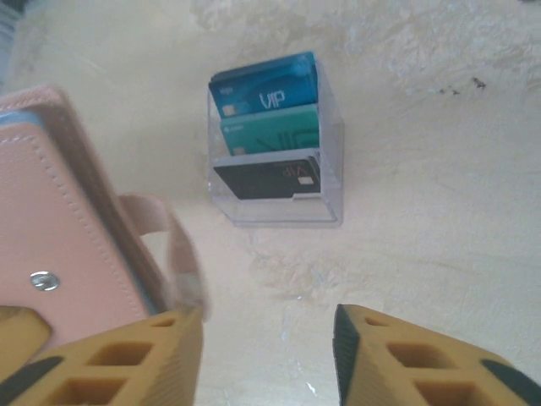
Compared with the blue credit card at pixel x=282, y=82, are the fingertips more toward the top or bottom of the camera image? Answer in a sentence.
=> The fingertips are closer to the bottom edge than the blue credit card at pixel x=282, y=82.
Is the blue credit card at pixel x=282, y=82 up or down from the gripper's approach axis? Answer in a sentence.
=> For pointing at the blue credit card at pixel x=282, y=82, the required vertical shift in the end effector's frame is up.
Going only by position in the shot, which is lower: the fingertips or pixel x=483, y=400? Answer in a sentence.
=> Pixel x=483, y=400 is lower in the shot.
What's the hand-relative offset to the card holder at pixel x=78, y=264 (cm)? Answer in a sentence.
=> The move that takes the tool tip to the card holder at pixel x=78, y=264, in its own frame, is 6.3 centimetres left, 0.6 centimetres up and 1.8 centimetres forward.
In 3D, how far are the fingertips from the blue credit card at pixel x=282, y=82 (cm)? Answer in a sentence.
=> Measured from the fingertips, the blue credit card at pixel x=282, y=82 is 20.6 centimetres away.
